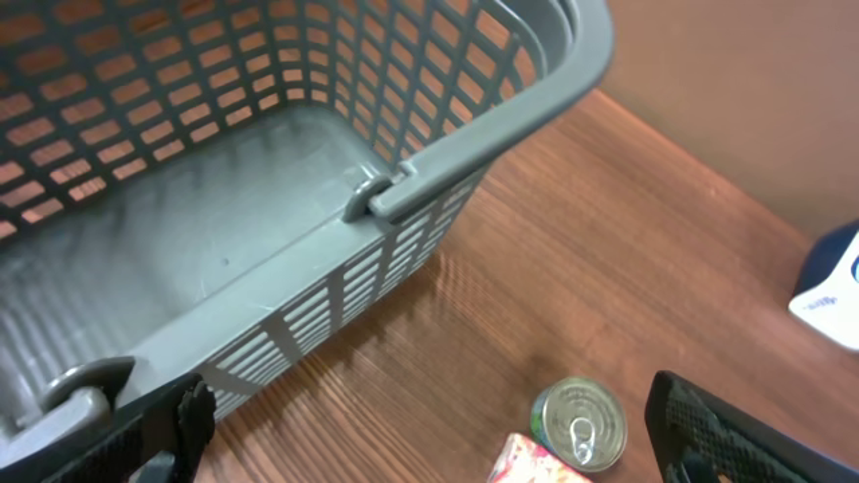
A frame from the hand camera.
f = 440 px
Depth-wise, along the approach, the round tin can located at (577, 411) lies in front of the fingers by 20.0 cm.
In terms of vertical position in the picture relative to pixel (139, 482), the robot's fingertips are further up.
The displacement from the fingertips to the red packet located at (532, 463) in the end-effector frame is 8.1 cm to the right, 23.6 cm down and 16.0 cm forward.
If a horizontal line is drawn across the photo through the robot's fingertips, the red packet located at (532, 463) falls below it.
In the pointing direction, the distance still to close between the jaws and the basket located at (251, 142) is 36.9 cm.
